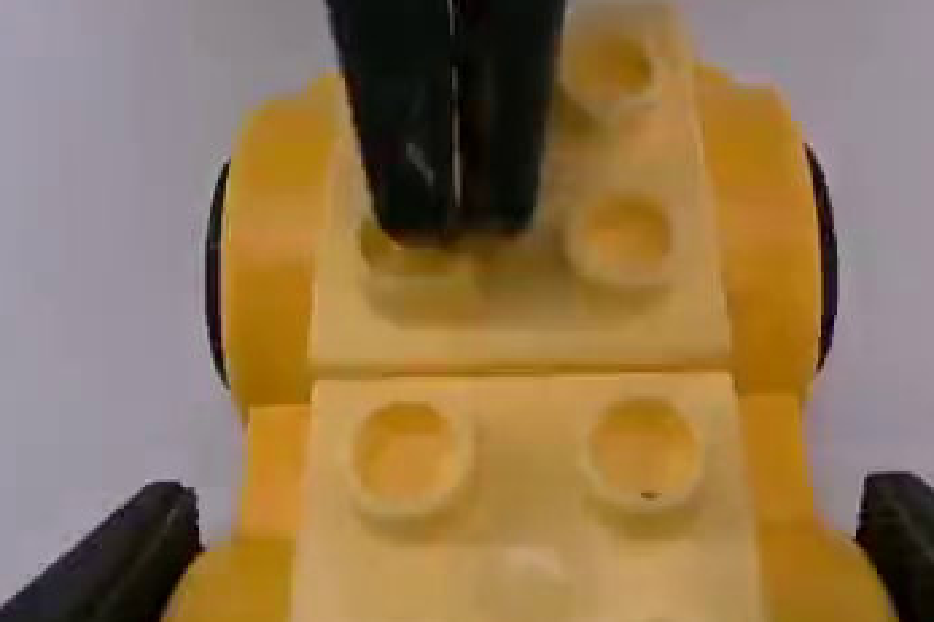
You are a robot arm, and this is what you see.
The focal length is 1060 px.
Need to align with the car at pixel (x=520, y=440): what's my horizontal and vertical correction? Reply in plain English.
Lining the jaws up with the car at pixel (x=520, y=440) requires a translation of 0.00 m left and 0.02 m up.
